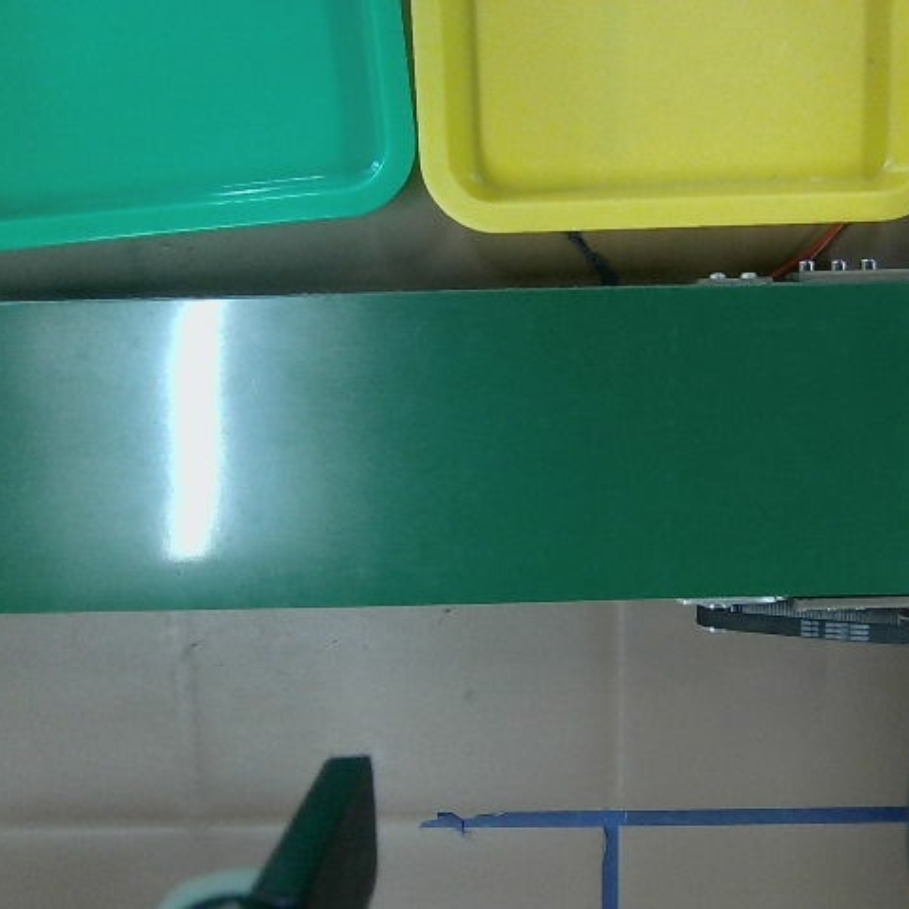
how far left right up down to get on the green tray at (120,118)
left 24.7 centimetres, up 20.4 centimetres

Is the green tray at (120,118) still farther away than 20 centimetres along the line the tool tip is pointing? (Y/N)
Y

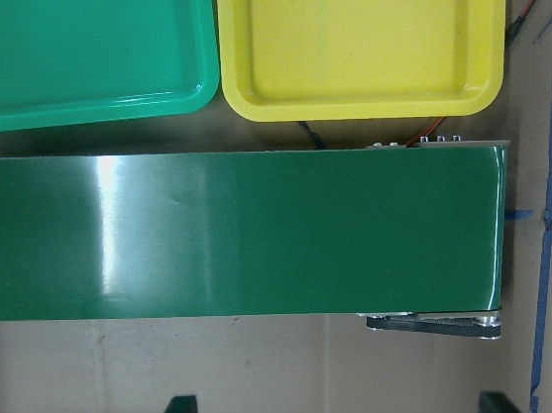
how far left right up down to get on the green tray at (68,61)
left 24.3 centimetres, up 20.4 centimetres

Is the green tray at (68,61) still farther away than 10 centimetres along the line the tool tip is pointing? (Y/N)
Y

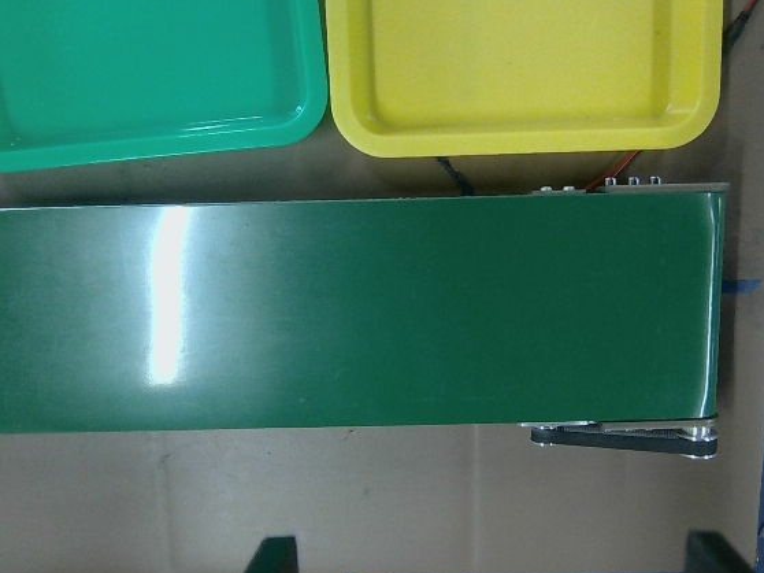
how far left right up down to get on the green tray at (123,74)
left 24.0 centimetres, up 20.4 centimetres

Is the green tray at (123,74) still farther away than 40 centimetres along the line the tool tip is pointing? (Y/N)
N

